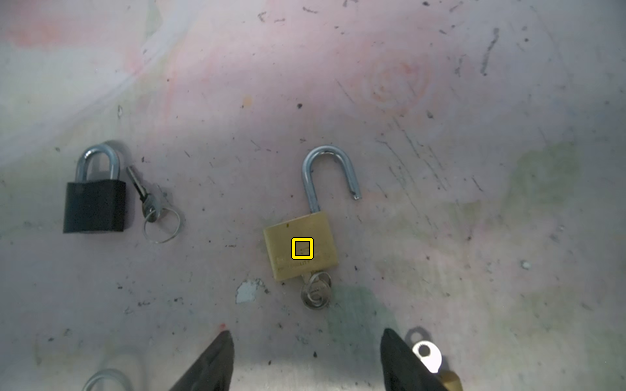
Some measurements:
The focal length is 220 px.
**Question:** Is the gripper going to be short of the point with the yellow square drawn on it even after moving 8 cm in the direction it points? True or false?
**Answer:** false

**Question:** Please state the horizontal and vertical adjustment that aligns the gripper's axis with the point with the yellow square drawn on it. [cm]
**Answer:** left by 0.0 cm / up by 2.1 cm

